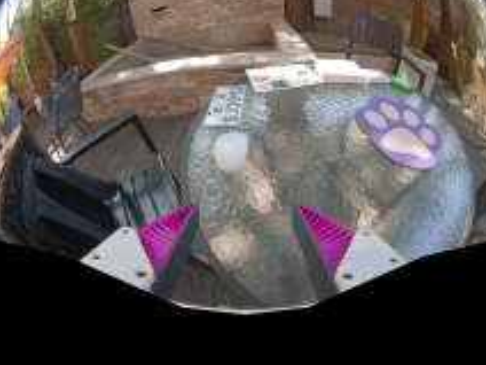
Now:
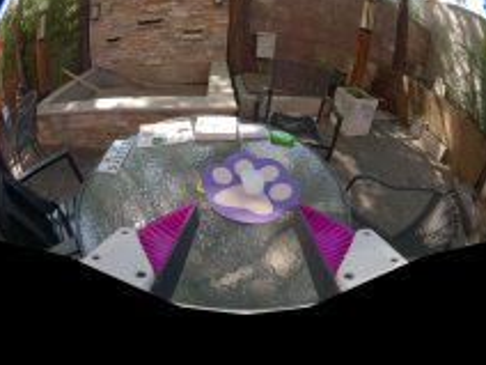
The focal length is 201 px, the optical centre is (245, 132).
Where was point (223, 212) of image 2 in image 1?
[394, 157]
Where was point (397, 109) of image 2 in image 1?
[449, 74]
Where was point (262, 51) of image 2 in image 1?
[320, 10]
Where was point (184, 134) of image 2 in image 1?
[307, 76]
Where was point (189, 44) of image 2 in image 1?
[244, 5]
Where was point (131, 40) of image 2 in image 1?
[179, 6]
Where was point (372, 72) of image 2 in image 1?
[424, 36]
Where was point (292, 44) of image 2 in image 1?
[348, 4]
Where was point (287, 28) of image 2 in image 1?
out of view
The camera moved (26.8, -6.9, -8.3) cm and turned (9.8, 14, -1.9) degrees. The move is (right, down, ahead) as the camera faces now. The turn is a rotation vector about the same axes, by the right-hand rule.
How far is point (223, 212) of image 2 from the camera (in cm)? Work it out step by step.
Same point in image 1: (394, 157)
Lens distortion: too large to triangulate
Depth: about 44.7 cm
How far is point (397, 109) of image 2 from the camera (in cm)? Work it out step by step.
Same point in image 1: (449, 74)
Lens distortion: too large to triangulate
Depth: about 310.8 cm
